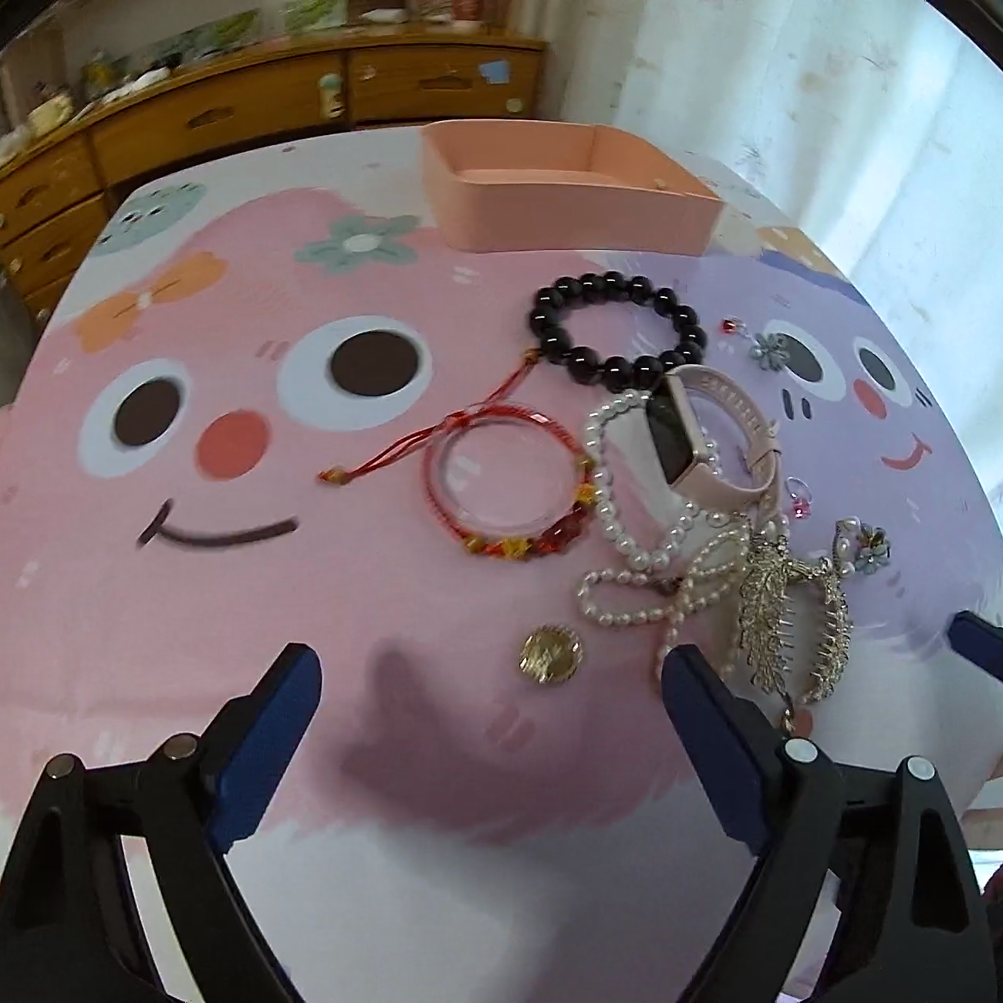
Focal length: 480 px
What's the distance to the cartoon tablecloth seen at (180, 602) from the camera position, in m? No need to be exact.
0.14 m.
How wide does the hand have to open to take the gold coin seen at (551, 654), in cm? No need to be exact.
2 cm.
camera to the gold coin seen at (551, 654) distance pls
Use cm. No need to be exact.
15 cm.
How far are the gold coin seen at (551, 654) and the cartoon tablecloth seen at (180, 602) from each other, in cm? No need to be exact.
13 cm.
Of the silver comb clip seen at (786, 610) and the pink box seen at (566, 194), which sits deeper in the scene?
The pink box.
